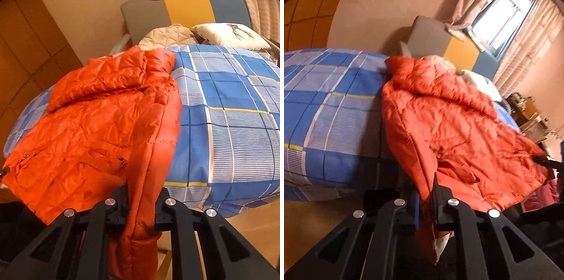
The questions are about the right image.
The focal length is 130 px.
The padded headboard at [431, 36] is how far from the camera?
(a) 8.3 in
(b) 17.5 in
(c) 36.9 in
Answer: (c)
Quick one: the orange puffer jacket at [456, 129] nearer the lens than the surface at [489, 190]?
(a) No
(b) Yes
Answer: (a)
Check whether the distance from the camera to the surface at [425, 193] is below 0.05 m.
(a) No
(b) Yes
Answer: (a)
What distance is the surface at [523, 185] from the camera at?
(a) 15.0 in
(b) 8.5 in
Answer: (b)
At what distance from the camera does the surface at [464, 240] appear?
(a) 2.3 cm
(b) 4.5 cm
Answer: (b)
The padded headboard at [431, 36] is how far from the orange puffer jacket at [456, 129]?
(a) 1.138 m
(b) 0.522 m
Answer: (a)
